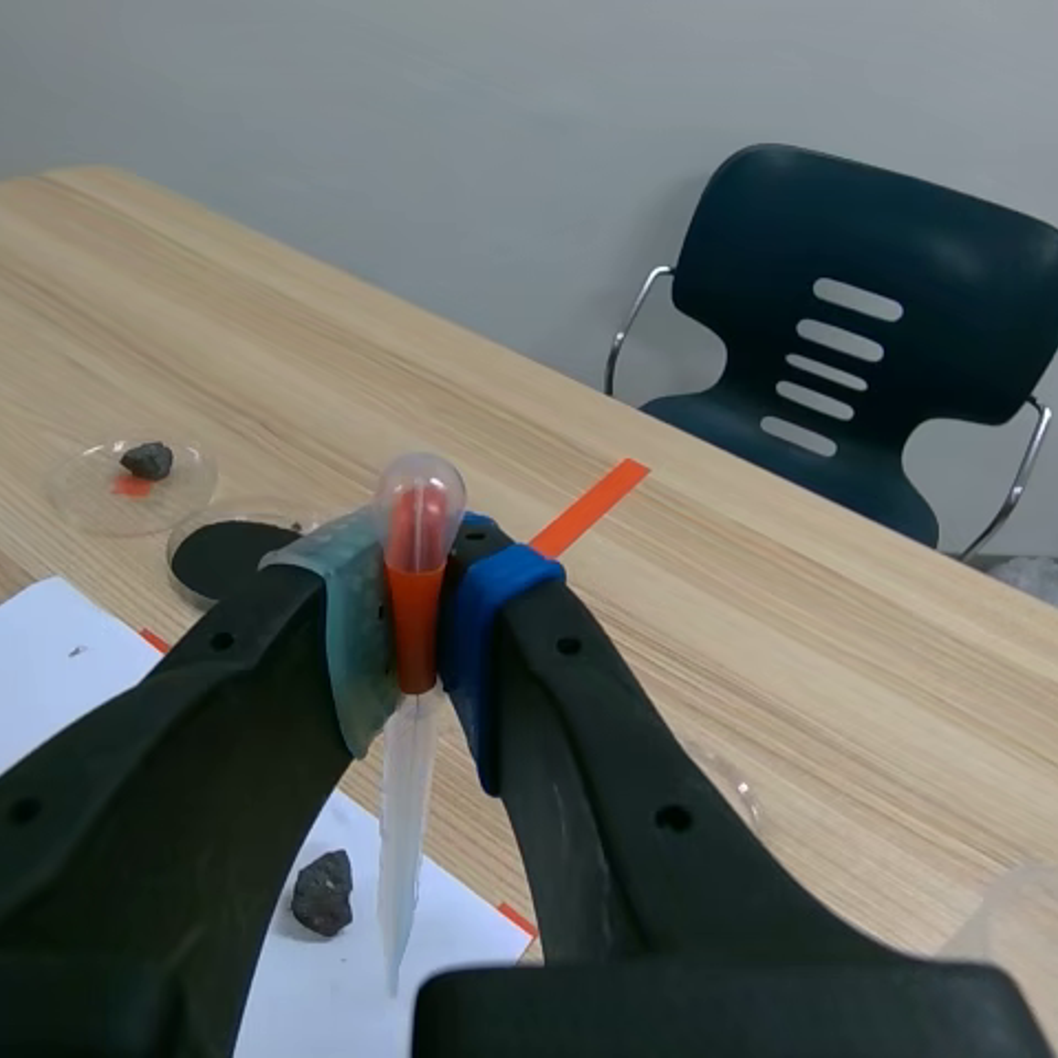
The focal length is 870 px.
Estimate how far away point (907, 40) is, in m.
1.050
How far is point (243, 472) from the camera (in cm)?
53.0
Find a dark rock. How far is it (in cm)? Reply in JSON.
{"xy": [320, 904], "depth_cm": 32.0}
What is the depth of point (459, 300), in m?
1.289
